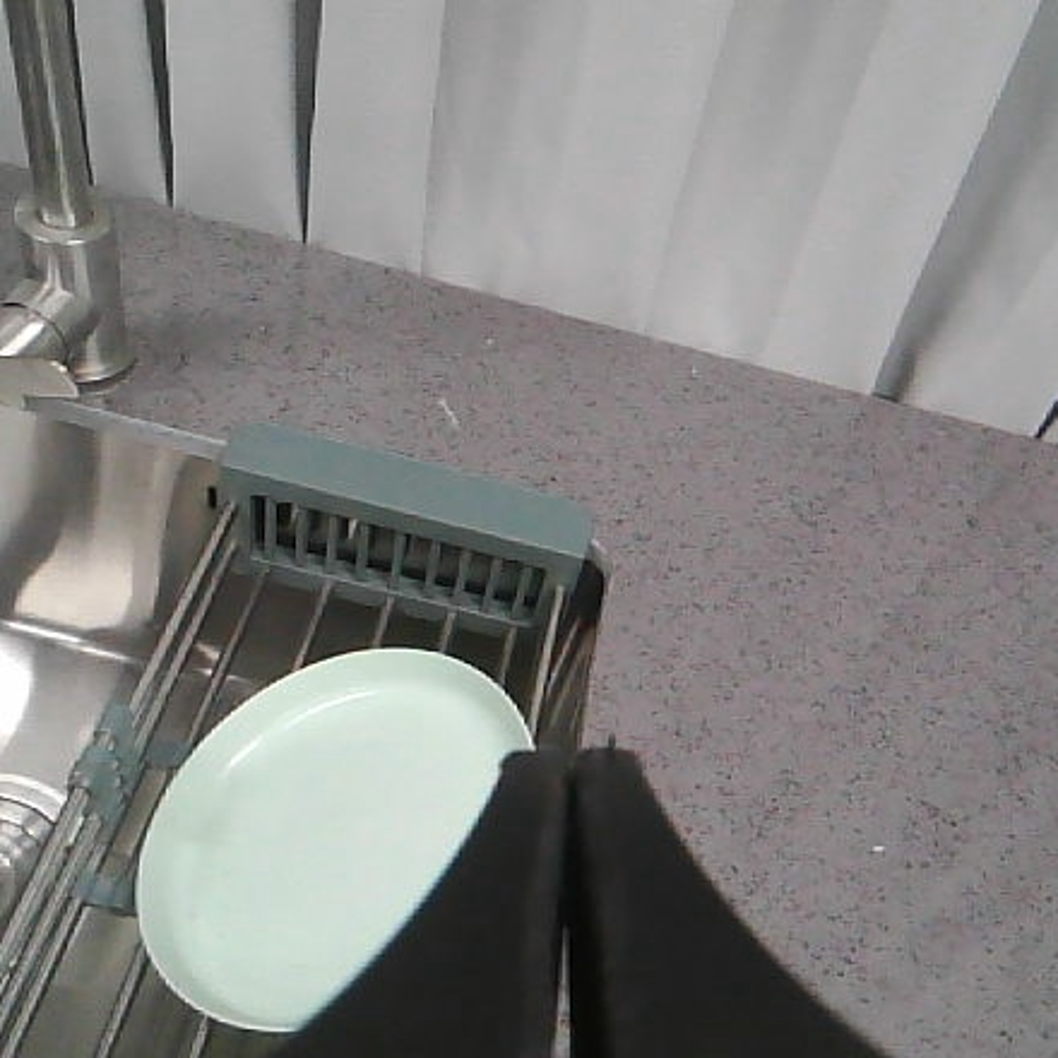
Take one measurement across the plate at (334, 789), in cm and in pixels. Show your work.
Real size ~ 17.6 cm
Endpoints: (181, 994), (435, 655)
Size in pixels = sqrt((435 - 181)**2 + (994 - 655)**2) = 424 px
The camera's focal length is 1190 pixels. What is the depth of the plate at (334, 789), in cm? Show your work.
Depth = focal length * real size / size in pixels = 1190 * 17.6 / 424 = 49.4 cm
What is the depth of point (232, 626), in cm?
62.7
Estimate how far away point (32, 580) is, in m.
0.706
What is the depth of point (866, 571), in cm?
63.8
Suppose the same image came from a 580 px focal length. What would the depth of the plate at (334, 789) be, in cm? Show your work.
Depth = focal length * real size / size in pixels = 580 * 17.6 / 424 = 24.1 cm
